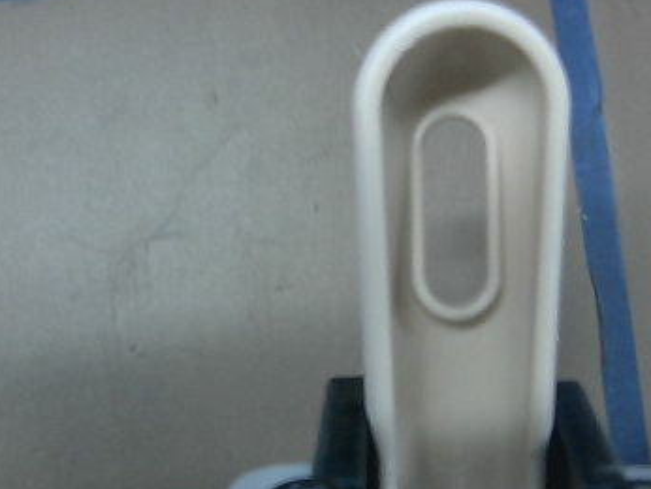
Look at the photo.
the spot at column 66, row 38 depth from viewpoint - 0.25 meters.
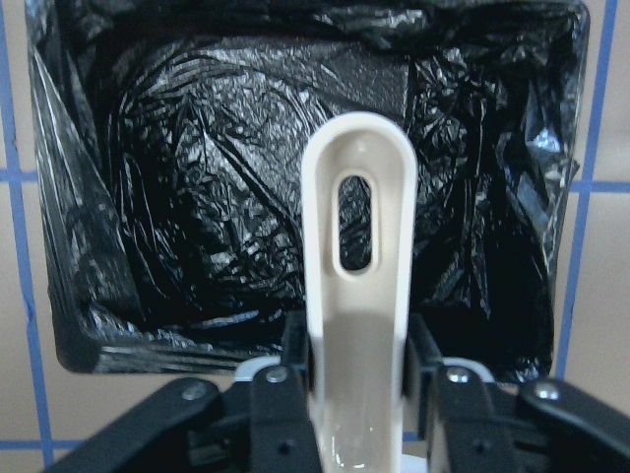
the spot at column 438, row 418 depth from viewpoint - 0.10 meters.
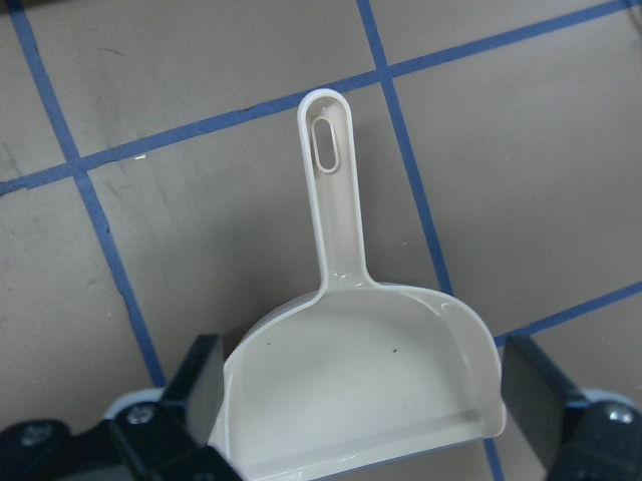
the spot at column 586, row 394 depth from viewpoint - 0.11 meters.
